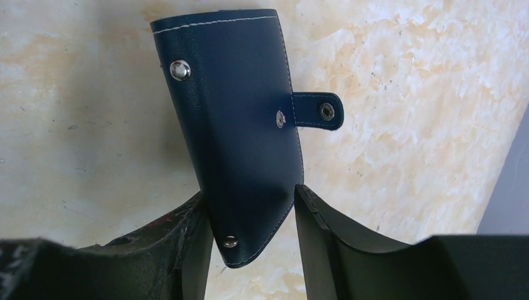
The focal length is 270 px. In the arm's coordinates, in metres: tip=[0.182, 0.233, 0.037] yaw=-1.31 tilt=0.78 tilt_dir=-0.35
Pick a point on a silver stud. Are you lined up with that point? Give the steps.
Silver stud: pixel (181, 69)
Where the gripper would land if it went straight down: (257, 188)
Offset right in the picture ≈ -0.043 m
Offset up in the picture ≈ 0.061 m
Picture right, in the arm's axes = (cos(yaw), sin(yaw)) = (cos(-1.31), sin(-1.31)) = (0.258, -0.966)
Picture up, in the arm's axes = (-sin(yaw), cos(yaw)) = (0.966, 0.258)
Move = offset right * picture right + offset up * picture up = -0.043 * (0.258, -0.966) + 0.061 * (0.966, 0.258) = (0.048, 0.057) m
New position = tip + move = (0.182, 0.233) + (0.048, 0.057) = (0.230, 0.290) m
Length of the move = sqrt(0.048^2 + 0.057^2) = 0.075 m
Lined up (within 0.02 m)? 0.075 >= 0.02, so no
